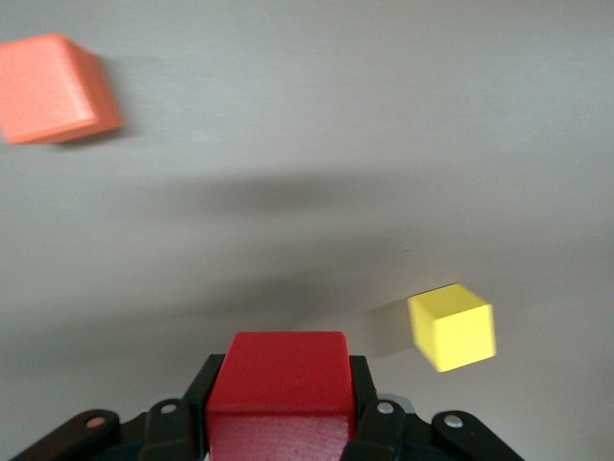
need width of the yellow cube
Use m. 0.075
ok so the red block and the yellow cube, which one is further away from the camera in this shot yellow cube
